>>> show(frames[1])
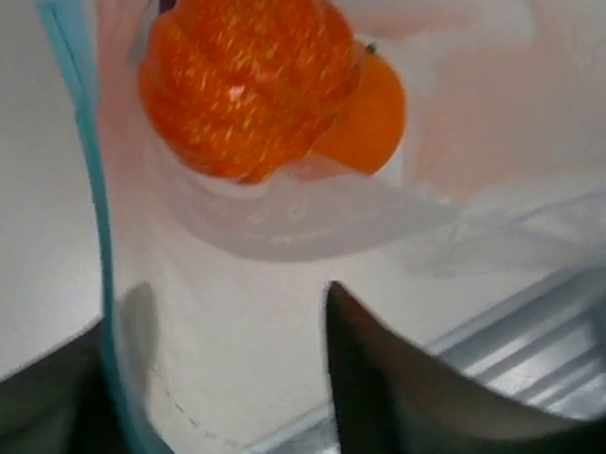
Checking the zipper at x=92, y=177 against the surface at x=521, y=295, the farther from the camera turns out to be the surface at x=521, y=295.
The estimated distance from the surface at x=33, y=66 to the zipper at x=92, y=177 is 6.5 centimetres.
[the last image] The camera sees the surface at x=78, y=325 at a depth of 33.3 centimetres.
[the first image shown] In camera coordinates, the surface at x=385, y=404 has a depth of 8.6 centimetres.
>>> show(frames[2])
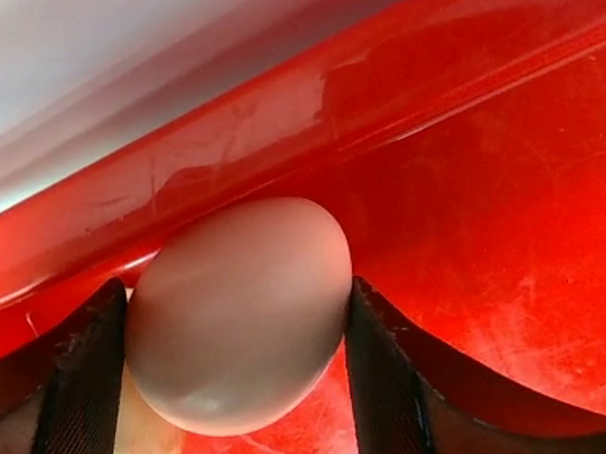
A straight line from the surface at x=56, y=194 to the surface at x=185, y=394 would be 5.0 centimetres long.
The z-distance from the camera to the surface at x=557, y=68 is 14.2 centimetres.
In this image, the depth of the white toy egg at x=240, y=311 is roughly 12.1 centimetres.
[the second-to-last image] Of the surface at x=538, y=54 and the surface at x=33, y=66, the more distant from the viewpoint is the surface at x=538, y=54.
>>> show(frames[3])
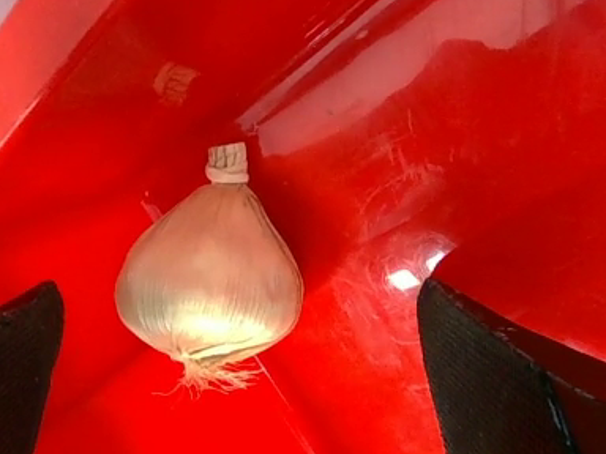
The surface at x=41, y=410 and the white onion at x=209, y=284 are 4.6 centimetres apart.
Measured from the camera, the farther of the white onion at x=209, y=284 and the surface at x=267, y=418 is the surface at x=267, y=418.
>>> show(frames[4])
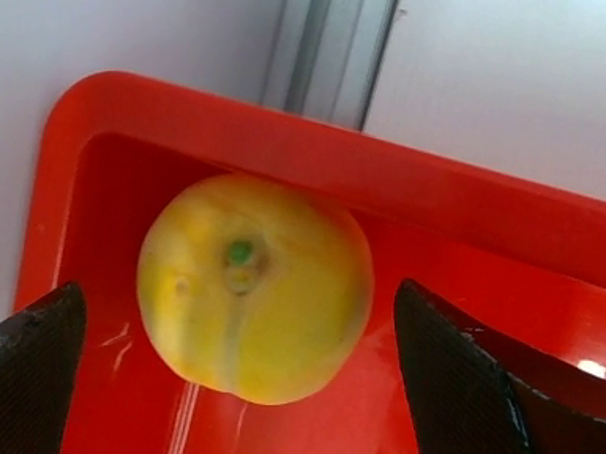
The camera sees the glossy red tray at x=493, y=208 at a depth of 10.8 centimetres.
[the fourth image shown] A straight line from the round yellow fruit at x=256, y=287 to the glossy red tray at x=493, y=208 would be 5.4 centimetres long.
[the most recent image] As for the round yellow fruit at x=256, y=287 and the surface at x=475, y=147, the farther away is the surface at x=475, y=147.
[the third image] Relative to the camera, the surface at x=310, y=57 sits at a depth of 14.4 centimetres.
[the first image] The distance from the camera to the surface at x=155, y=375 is 35.5 centimetres.
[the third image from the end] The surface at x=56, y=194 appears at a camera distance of 9.4 centimetres.
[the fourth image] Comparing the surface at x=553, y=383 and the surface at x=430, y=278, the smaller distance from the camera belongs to the surface at x=553, y=383.
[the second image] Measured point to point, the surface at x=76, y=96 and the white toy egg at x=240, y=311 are 8.0 centimetres apart.
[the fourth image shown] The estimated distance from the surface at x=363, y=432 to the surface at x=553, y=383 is 11.2 centimetres.
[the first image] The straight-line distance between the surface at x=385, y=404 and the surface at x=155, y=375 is 29.3 centimetres.
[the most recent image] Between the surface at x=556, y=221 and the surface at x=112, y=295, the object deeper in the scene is the surface at x=112, y=295.
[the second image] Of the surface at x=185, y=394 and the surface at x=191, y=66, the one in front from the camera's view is the surface at x=185, y=394.
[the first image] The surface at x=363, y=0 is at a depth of 37.6 centimetres.
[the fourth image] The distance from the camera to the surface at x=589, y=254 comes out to 10.4 centimetres.
